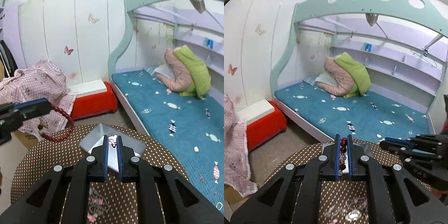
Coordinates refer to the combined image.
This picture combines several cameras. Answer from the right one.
Q1. what's the gap in depth from the brown dotted round table at (302,155) to pixel (269,87)
In meters, please.
A1. Around 0.826 meters

Q2. please estimate depth for pixel (422,71)
In meters, please.
A2. Around 0.971 meters

Q3. camera-to-pixel (330,102) minus camera-to-pixel (321,138)? In meters, please.
A3. Around 0.306 meters

Q4. Find the depth of pixel (261,67). In meters, please.
A4. Around 0.927 meters

Q5. I want to know how far pixel (346,27) is from the camera. In meters, please.
A5. Around 1.166 meters

Q6. I need the actual distance from the brown dotted round table at (302,155) to pixel (269,87), not the on-screen one. In meters, please.
A6. Around 1.208 meters

Q7. If you stretched a string from pixel (422,71) straight to pixel (267,52), how long would it be? In meters, please.
A7. Around 1.963 meters

Q8. Can you tell how far pixel (267,52) is from the camera? In meters, please.
A8. Around 0.896 meters

